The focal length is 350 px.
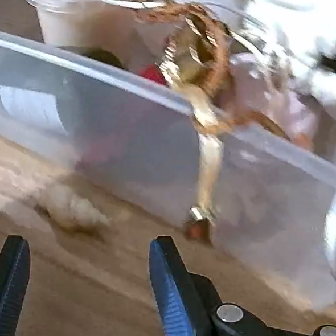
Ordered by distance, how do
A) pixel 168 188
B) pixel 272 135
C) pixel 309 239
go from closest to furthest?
pixel 272 135
pixel 309 239
pixel 168 188

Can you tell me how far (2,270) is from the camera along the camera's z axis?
88mm

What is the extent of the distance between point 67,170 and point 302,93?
116mm

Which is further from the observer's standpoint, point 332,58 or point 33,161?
point 33,161

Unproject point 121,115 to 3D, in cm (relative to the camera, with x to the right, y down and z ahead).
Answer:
(-1.5, -1.7, 11.5)

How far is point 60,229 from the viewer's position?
0.489 feet

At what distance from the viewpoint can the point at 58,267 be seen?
0.138 m

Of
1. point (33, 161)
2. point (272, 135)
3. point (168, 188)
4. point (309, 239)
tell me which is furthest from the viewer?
point (33, 161)

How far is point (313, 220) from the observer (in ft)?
0.352

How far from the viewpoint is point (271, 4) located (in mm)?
142

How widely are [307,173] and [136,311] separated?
85 millimetres

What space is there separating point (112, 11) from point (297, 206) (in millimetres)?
131

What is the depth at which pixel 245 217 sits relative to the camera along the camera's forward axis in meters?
0.126

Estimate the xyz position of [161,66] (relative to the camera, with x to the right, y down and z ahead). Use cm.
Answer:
(-0.1, -3.7, 12.4)

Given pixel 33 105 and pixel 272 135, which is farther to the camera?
pixel 33 105

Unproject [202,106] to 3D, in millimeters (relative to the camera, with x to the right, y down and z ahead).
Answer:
(10, -16, 94)

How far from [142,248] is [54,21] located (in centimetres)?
12.2

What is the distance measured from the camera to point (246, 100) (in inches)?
5.89

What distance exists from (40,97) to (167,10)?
6.0cm

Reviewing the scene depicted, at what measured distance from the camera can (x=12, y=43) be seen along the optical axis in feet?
0.361

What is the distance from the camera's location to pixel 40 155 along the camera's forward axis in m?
0.171

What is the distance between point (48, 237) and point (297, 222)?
0.102 metres

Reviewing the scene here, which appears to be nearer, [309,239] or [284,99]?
[309,239]
